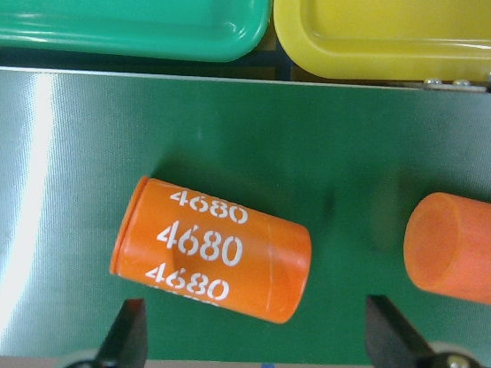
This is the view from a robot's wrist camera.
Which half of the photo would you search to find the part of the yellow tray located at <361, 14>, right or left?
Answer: Right.
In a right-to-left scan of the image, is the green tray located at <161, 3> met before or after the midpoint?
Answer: After.
